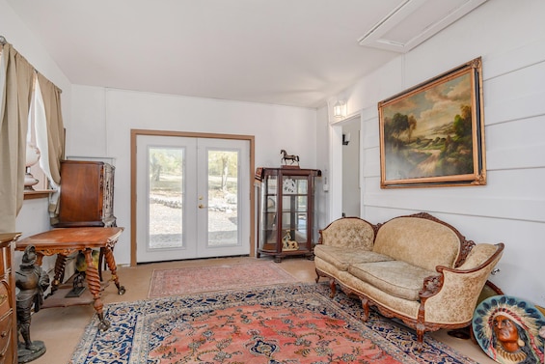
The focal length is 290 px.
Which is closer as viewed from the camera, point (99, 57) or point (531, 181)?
point (531, 181)

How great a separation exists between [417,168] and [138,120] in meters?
3.93

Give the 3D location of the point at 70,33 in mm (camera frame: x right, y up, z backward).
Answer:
(-1929, 1421, -2883)

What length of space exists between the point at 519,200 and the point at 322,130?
3.36 meters

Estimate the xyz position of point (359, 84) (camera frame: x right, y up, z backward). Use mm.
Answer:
(1197, 1337, -4043)

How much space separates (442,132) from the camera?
8.82 ft

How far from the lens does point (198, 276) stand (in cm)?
384

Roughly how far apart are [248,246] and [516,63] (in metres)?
4.20

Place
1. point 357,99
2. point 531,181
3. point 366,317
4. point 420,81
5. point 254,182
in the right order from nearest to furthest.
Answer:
1. point 531,181
2. point 366,317
3. point 420,81
4. point 357,99
5. point 254,182

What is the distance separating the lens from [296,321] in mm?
2523

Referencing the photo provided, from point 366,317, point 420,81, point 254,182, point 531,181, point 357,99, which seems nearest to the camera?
point 531,181

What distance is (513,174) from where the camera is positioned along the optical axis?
216 centimetres

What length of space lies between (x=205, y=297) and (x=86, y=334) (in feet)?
3.53

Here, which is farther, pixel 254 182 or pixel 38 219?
pixel 254 182

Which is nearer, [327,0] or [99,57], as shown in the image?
[327,0]

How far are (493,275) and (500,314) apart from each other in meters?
0.40

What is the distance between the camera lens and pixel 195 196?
4789 millimetres

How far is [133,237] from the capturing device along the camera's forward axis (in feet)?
14.6

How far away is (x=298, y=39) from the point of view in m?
2.97

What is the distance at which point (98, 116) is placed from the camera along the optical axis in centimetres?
434

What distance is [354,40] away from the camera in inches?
117

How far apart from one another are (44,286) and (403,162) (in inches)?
134

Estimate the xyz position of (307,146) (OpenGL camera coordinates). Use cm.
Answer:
(64, 65, -538)
